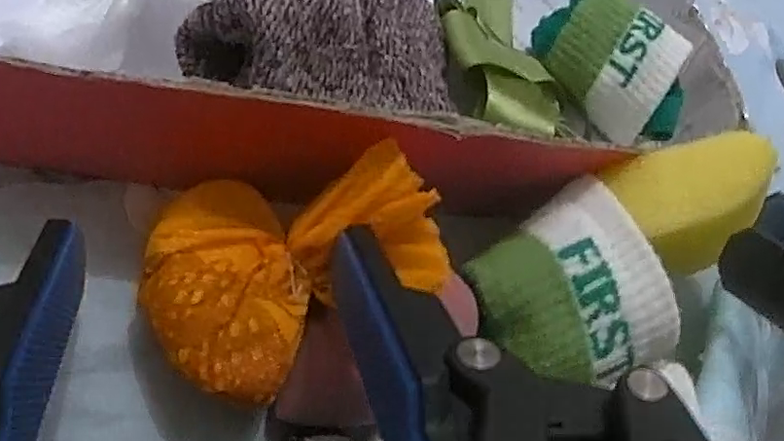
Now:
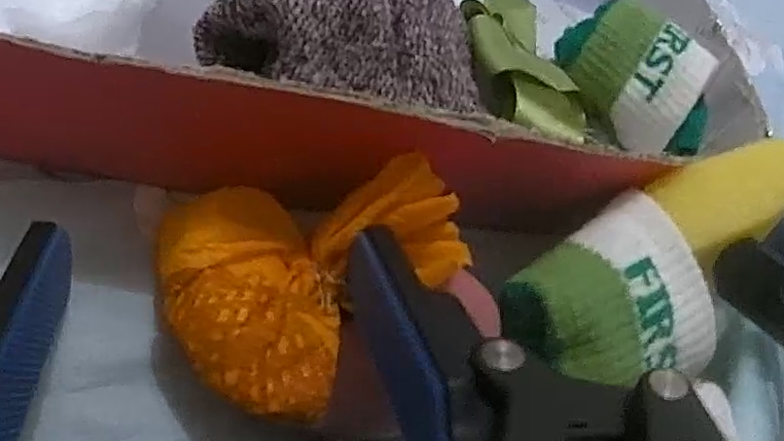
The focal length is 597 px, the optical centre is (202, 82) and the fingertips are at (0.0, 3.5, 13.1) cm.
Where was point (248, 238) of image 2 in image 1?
[221, 226]
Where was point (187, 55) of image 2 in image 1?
[169, 63]
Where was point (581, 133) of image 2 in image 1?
[552, 123]
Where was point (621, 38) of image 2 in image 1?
[594, 26]
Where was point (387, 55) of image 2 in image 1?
[358, 55]
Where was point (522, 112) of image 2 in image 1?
[494, 105]
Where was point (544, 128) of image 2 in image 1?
[513, 120]
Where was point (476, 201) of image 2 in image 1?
[450, 191]
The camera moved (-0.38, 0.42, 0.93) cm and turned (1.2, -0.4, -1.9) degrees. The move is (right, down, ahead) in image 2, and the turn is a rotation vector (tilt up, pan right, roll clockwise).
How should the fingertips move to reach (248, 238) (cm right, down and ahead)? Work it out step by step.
Match in image 1: (221, 226)
Lens distortion: too large to triangulate
Depth ≈ 11.6 cm
Right of the camera = (x − centre x) × depth ÷ focal length = (248 − 202) × 11.6 ÷ 597 = 0.9 cm
Down from the camera = (y − centre y) × depth ÷ focal length = (238 − 82) × 11.6 ÷ 597 = 3.0 cm
Offset = (right, down, depth) − fingertips = (0.9, 3.0, 11.6) − (0.0, 3.5, 13.1) = (0.9, -0.5, -1.5) cm
Between the fingers? yes
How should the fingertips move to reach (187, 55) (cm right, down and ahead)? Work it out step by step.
Match in image 1: (169, 63)
Lens distortion: small
Corrected for the turn = (169, 63) rotated by (-1.2, 0.4, 1.9) degrees = (174, 74)
Parallax in y = 74 − 55 = 19 px
Pixels from centre = 74 − 82 = -8 px
Depth = (focal length × move down − pixels from centre × move ahead) ÷ parallax = (597 × 0.42 − (-8) × 0.93) ÷ 19 = (250.74 − (-7.44)) ÷ 19 = 258.18 ÷ 19 = 13.6 cm
Right of the camera = (x − centre x) × depth ÷ focal length = (187 − 202) × 13.6 ÷ 597 = -0.3 cm
Down from the camera = (y − centre y) × depth ÷ focal length = (55 − 82) × 13.6 ÷ 597 = -0.6 cm
Offset = (right, down, depth) − fingertips = (-0.3, -0.6, 13.6) − (0.0, 3.5, 13.1) = (-0.3, -4.1, 0.5) cm
Between the fingers? no
